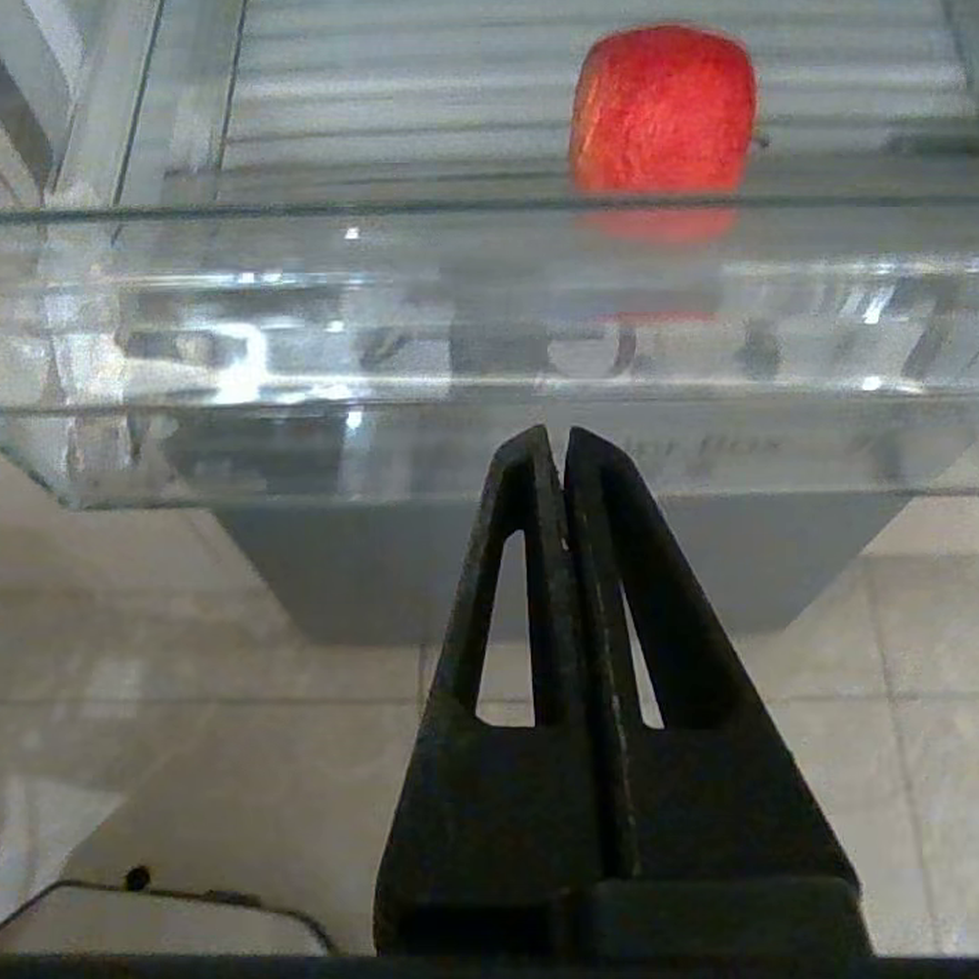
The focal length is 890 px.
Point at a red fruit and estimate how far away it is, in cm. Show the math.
Position in the image: (668, 77)
Edges: (576, 107), (755, 110)
Size in the image = sqrt((755 - 576)^2 + (110 - 107)^2) = 179 px
True size ≈ 6.7 cm
Distance = focal length * true size / size in the image = 890 * 6.7 / 179 = 33.3 cm
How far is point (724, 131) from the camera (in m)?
0.330
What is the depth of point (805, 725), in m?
1.111
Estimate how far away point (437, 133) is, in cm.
45.3
